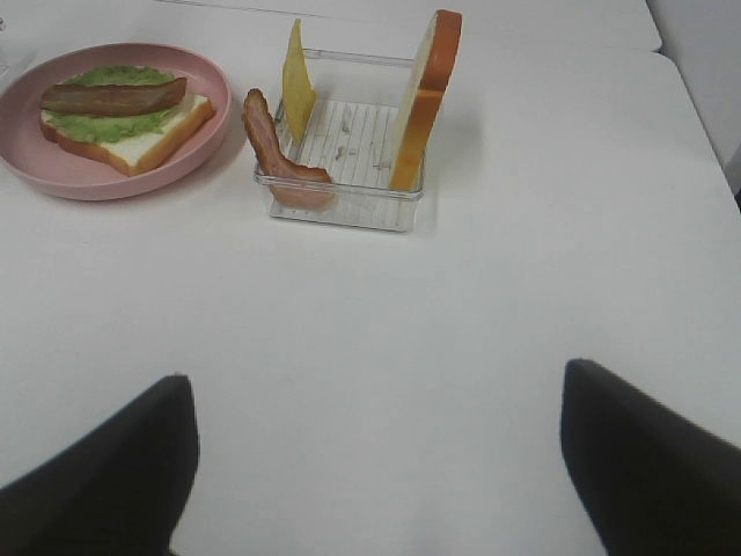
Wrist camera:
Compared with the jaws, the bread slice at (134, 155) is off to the left.
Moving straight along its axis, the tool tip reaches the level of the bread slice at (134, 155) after 38.8 cm.
